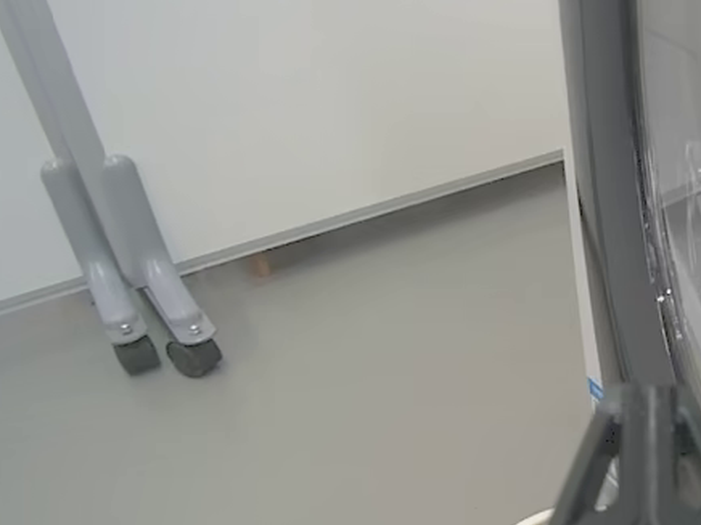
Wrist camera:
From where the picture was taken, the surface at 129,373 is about 1.21 meters away.
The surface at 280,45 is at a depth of 1.18 meters.
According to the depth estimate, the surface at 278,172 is 1.22 meters from the camera.
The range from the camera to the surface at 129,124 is 1.18 meters.
